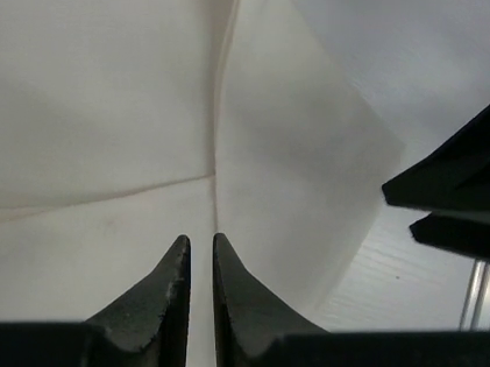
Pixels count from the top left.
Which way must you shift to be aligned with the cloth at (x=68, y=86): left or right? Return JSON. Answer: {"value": "left"}
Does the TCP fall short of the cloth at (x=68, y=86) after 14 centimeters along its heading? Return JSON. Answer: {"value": false}
